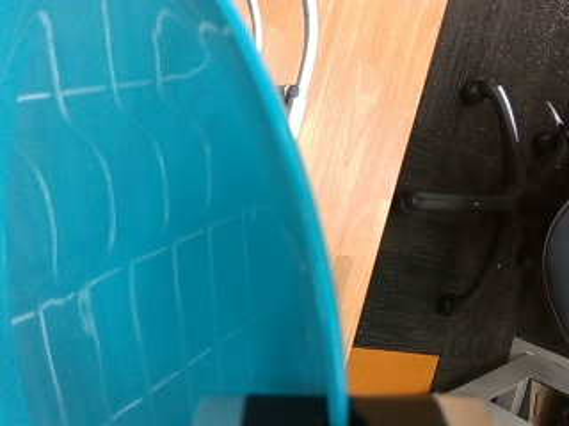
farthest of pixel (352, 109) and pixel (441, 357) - pixel (441, 357)
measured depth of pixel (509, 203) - 4.6 feet
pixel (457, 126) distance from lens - 4.8 feet
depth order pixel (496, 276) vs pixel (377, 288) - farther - pixel (496, 276)
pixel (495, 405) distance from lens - 5.0 feet
